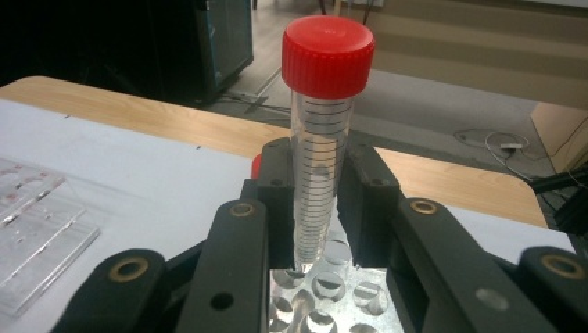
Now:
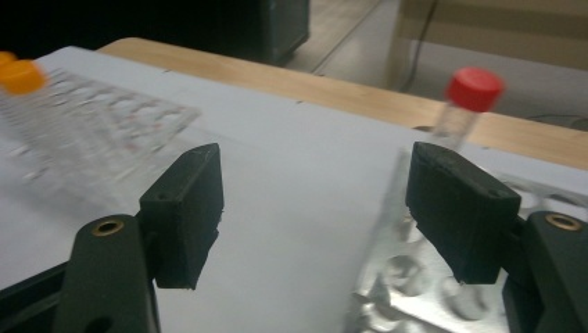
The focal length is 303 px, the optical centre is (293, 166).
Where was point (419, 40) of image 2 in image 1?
hidden
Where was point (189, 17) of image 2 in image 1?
[123, 43]
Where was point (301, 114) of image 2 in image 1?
[198, 160]
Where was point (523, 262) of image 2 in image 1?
on the gripper
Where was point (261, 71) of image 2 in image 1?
[171, 112]
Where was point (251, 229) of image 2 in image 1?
hidden
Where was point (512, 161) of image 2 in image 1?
hidden
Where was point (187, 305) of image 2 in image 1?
out of view
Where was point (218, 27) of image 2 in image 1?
[155, 52]
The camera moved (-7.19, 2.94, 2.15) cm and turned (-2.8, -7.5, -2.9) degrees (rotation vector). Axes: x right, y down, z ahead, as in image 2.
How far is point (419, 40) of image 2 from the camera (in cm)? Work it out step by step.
Match in image 1: hidden, so can't triangulate
Depth by eye ≈ 127.6 cm
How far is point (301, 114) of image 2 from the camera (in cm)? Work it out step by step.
Match in image 1: (198, 160)
Lens distortion: small
Corrected for the turn = (198, 160) rotated by (2.8, 7.5, 2.9) degrees = (241, 142)
Shift in x = 241 − 301 = -60 px
Pixels from centre = 241 − 293 = -52 px
Depth = (focal length × move right − pixels from centre × move ahead) / shift = (303 × (-7.19) − (-52) × 2.15) / (-60) = (-2178.57 − (-111.8)) / (-60) = -2066.77 / (-60) = 34.4 cm
